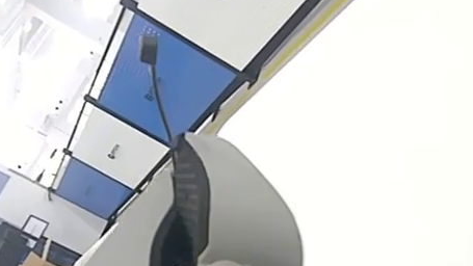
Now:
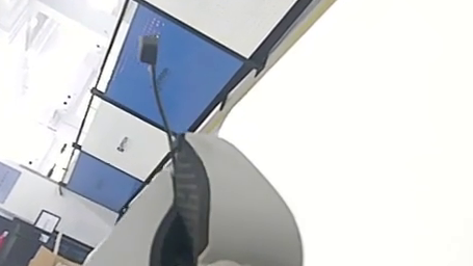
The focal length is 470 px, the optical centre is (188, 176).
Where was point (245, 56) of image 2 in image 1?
[239, 69]
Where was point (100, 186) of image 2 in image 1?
[89, 193]
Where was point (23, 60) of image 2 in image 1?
[16, 64]
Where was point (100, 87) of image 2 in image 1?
[93, 94]
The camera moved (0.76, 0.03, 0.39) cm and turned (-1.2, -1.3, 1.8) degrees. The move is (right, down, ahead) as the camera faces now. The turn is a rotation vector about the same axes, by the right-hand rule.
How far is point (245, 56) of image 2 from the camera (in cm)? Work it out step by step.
Same point in image 1: (239, 69)
Lens distortion: small
With the camera's turn undone = (239, 69) rotated by (1.2, 1.3, -1.8) degrees = (247, 57)
Parallax in x = 247 - 245 = 2 px, too small to triangulate
Estimated depth ≈ 342.8 cm
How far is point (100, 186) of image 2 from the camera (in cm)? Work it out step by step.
Same point in image 1: (89, 193)
Lens distortion: small
With the camera's turn undone = (89, 193) rotated by (1.2, 1.3, -1.8) degrees = (101, 186)
Parallax in x = 101 - 100 = 1 px, too small to triangulate
Estimated depth ≈ 587.1 cm
